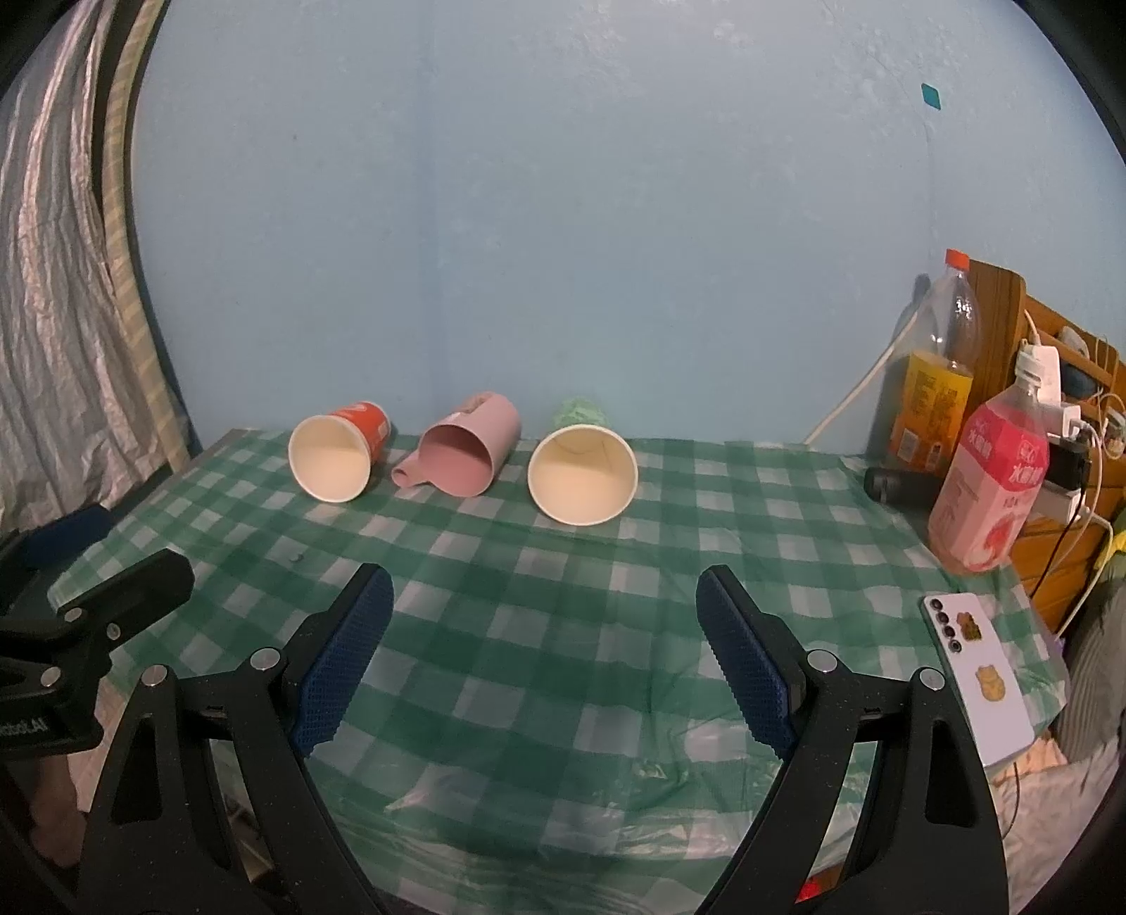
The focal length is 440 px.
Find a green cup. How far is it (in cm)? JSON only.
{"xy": [583, 474], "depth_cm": 39.0}
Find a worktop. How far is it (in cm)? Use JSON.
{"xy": [563, 604], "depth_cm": 27.8}
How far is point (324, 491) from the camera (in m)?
0.39
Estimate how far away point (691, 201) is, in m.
0.34
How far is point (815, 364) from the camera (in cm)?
40.0
